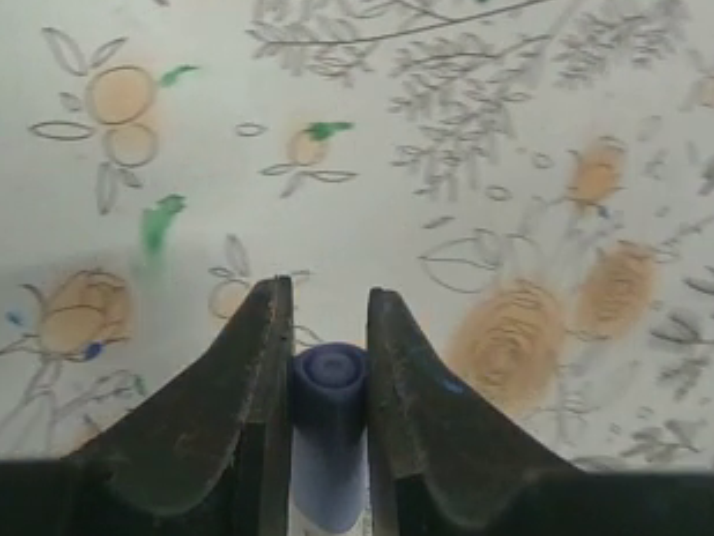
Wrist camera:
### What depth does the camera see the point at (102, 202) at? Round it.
17 cm

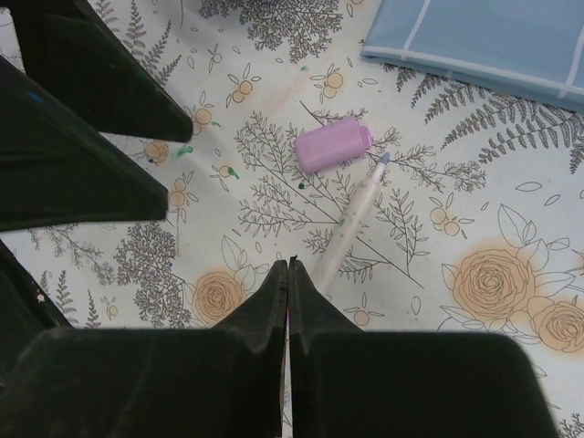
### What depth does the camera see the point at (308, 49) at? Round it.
23 cm

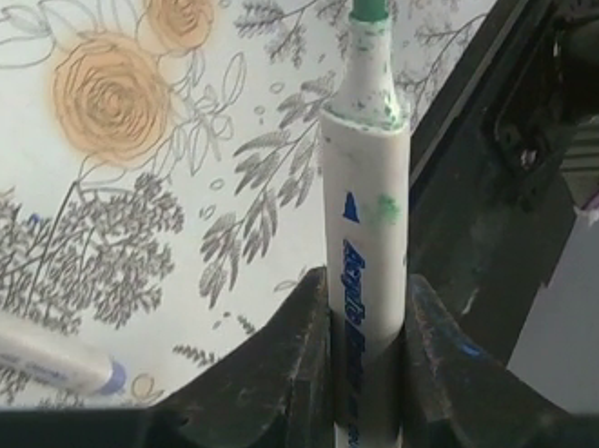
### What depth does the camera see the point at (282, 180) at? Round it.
28 cm

